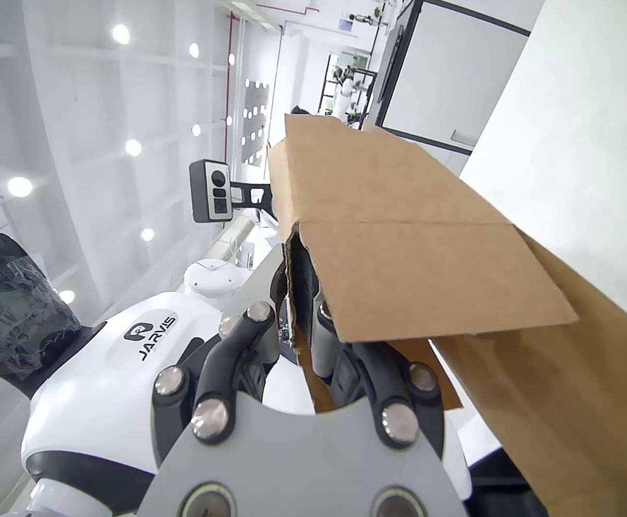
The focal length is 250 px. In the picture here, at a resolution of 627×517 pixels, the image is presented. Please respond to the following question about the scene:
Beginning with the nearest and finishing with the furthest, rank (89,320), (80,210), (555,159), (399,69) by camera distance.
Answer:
(555,159)
(399,69)
(80,210)
(89,320)

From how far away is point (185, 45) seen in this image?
421.3cm

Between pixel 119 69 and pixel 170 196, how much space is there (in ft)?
7.249

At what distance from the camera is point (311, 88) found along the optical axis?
6.535 metres

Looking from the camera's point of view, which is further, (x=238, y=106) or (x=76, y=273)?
(x=238, y=106)

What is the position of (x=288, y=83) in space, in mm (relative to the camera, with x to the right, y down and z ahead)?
(-720, -4732, 6517)

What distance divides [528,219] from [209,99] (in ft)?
21.545

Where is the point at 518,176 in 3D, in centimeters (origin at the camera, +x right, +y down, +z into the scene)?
(36.9, -14.8, 43.2)

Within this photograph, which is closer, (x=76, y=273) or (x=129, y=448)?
(x=129, y=448)

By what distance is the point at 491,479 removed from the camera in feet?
2.010

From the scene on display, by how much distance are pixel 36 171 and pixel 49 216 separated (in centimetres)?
56.4

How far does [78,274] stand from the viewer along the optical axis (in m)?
3.318

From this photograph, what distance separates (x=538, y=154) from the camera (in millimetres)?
393

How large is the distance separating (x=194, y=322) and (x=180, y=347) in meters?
0.048

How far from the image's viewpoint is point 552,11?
0.386 m

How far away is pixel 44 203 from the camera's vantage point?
267.2 centimetres

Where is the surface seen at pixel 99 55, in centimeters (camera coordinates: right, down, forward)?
(-269.7, -255.0, 279.1)

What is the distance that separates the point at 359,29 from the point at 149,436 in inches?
322.81

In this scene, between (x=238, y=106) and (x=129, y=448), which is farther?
(x=238, y=106)

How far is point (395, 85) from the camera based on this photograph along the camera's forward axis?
752 mm

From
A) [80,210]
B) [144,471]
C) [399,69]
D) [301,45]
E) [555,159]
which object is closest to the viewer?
[144,471]

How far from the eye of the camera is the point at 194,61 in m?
4.561

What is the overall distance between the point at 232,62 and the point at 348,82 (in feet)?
19.410
